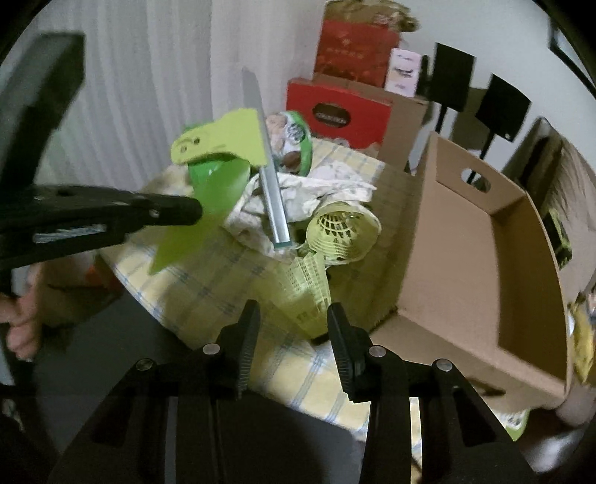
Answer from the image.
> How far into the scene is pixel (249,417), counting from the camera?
About 14 centimetres.
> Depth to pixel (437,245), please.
About 25 centimetres.
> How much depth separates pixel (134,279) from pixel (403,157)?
About 44 centimetres.
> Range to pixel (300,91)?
About 56 centimetres.
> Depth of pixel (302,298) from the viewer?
About 17 centimetres.
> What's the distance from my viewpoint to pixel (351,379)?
About 7 centimetres.
